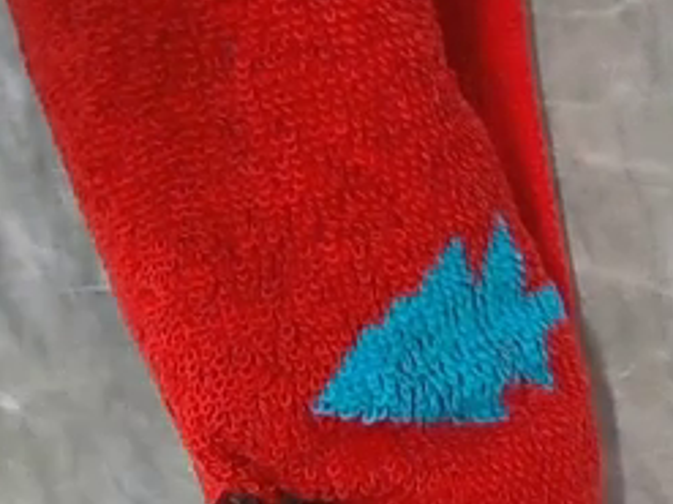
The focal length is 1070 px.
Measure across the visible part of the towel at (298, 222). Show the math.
True size ≈ 6.2 cm
Edges: (100, 248), (554, 190)
Apparent size = √((554 − 100)² + (248 − 190)²) = 458 px
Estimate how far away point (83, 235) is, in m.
0.205
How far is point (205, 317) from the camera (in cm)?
13.2
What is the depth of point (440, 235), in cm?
12.8
